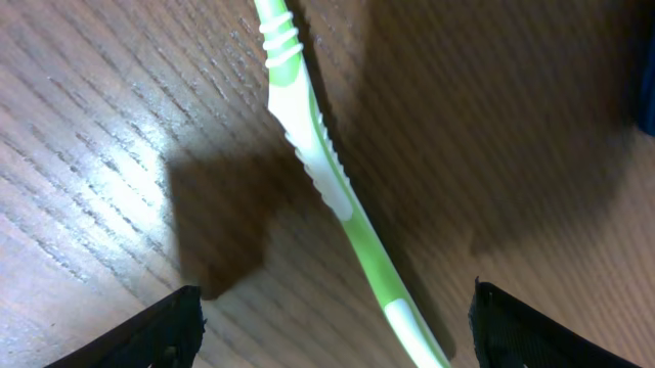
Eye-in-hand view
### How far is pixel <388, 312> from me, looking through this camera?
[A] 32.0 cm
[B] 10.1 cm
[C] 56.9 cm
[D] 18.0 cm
[B]

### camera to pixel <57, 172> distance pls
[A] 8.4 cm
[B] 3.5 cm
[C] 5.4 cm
[A]

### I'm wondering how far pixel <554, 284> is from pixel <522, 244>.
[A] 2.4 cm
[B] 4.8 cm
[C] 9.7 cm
[A]

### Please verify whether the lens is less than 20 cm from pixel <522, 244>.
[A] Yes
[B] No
[A]

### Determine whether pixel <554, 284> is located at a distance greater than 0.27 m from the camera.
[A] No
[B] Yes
[A]

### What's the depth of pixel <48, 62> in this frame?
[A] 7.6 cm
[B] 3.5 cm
[A]

